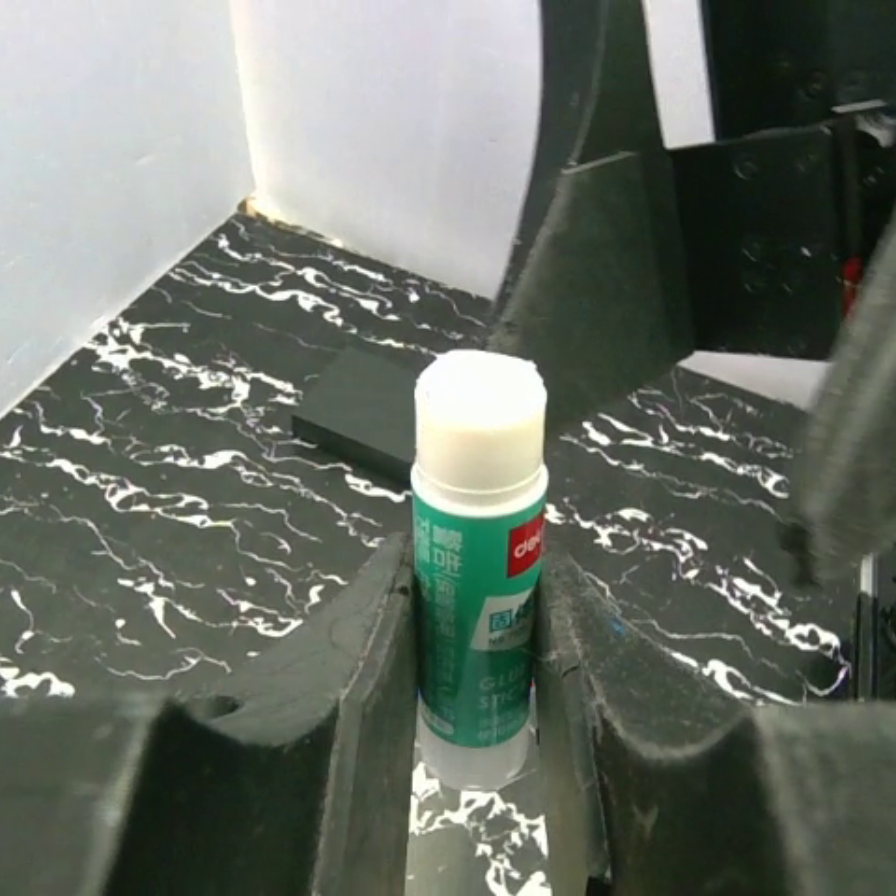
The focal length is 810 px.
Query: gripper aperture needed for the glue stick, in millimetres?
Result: 18 mm
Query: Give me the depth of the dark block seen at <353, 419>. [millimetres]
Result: 680 mm
